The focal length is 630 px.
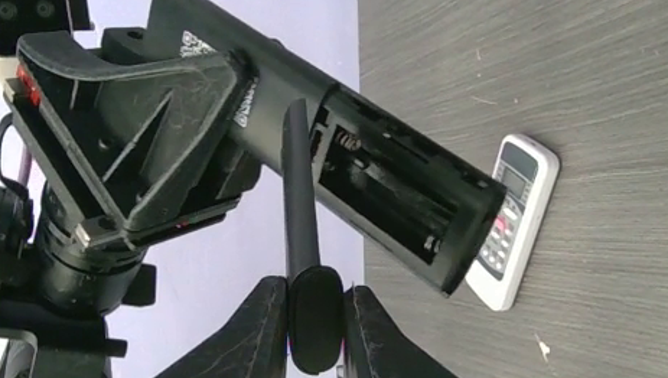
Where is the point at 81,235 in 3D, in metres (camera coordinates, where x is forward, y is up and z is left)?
(0.239, -0.018, 0.098)

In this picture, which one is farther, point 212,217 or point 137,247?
point 212,217

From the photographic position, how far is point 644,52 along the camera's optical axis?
1.232 feet

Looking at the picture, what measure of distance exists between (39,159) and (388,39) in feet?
1.590

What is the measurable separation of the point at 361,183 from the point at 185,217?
0.098 meters

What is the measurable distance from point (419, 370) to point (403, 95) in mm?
582

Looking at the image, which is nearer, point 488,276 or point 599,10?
point 599,10

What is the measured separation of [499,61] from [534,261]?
162 mm

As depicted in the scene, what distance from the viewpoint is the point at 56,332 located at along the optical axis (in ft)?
1.056

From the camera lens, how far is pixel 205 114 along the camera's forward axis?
21.9 cm

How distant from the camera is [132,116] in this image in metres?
0.246

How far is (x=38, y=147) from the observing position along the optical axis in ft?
0.850

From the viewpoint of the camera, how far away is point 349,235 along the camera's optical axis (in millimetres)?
805

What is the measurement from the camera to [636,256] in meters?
0.378

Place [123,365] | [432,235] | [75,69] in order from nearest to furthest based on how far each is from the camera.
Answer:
[432,235]
[75,69]
[123,365]

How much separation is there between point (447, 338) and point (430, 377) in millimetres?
511

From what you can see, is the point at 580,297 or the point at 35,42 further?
the point at 580,297

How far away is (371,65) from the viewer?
2.381 feet

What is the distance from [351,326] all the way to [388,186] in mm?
75

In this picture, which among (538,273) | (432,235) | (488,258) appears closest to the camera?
(432,235)

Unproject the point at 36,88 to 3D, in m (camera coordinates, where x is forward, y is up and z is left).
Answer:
(0.259, 0.041, 0.123)

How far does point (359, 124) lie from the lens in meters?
0.186

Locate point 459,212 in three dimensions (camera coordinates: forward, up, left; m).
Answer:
(0.169, -0.007, -0.034)
